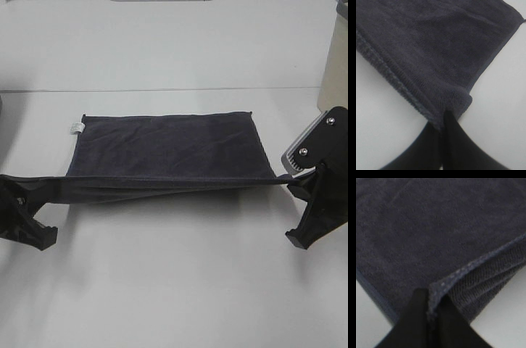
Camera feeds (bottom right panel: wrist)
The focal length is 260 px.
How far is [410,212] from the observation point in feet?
0.975

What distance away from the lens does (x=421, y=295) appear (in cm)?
10.9

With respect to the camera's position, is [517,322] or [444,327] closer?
[444,327]

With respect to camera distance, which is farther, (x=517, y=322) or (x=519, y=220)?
(x=519, y=220)

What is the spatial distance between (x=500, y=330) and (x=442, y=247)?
0.097 m

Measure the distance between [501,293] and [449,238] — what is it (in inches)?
3.11

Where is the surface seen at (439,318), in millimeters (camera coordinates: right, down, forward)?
(-1, 19, 92)

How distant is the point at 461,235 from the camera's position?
0.894 ft

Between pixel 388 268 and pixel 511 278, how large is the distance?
11.2 cm

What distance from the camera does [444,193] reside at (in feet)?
1.072

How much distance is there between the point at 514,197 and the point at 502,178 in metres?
0.047

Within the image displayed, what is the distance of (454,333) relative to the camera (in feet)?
0.270

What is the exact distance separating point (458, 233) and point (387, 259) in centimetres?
8.1

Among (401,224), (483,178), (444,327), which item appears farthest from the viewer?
(483,178)

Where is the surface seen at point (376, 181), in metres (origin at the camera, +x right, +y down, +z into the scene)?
(-0.088, -0.112, 0.343)

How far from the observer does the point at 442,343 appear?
0.256 feet

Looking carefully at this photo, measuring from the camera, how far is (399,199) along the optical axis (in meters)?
0.316

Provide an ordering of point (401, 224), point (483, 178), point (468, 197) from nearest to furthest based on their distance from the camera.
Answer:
point (401, 224), point (468, 197), point (483, 178)

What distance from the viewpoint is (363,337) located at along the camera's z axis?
19.7 cm

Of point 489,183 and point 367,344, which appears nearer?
point 367,344

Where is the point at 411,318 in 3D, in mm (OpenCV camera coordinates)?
(-10, 19, 91)

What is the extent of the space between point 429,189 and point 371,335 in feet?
0.672

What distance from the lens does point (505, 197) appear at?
0.320m
